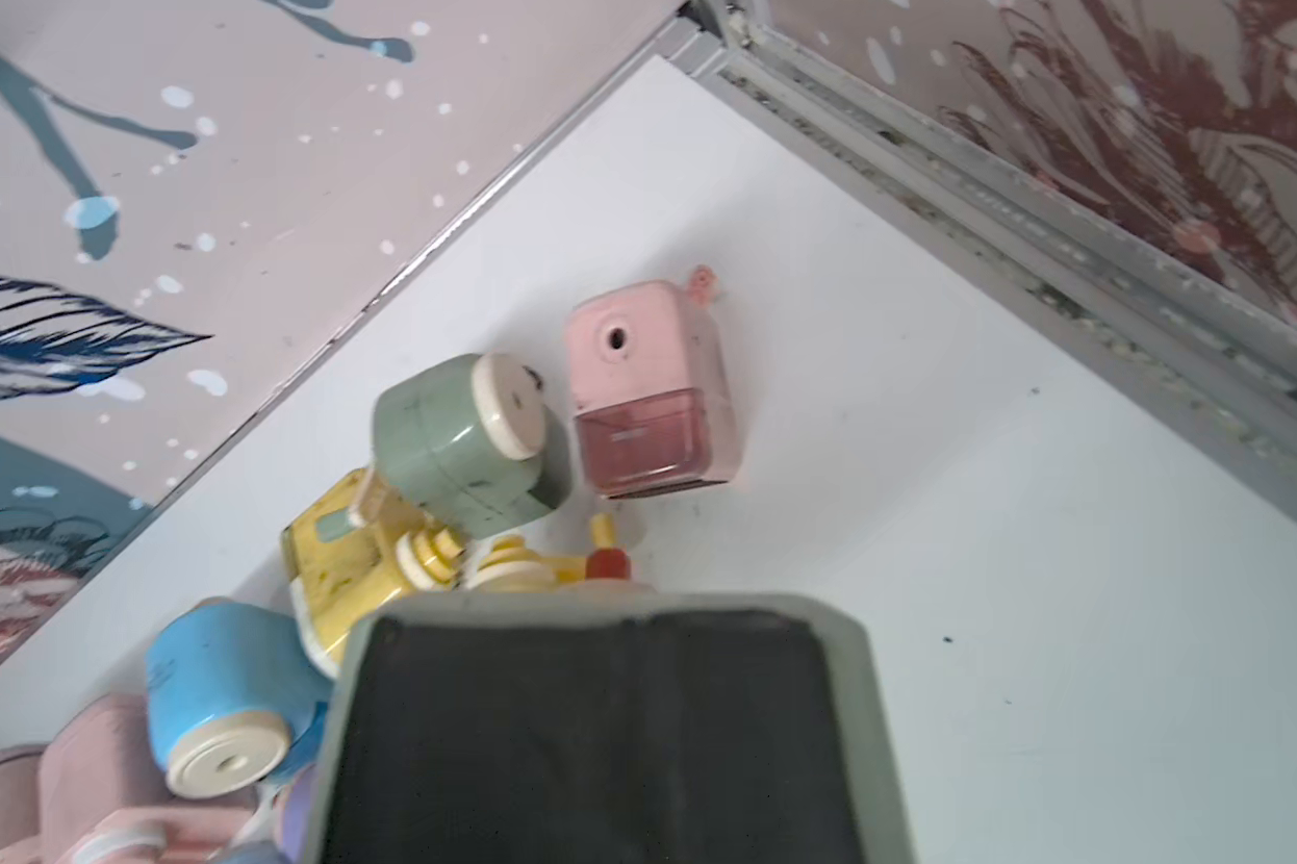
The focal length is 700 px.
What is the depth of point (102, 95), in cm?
41.3
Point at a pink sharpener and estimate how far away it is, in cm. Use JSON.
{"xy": [655, 411], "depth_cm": 28.0}
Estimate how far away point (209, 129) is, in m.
0.448
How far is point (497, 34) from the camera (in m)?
0.489
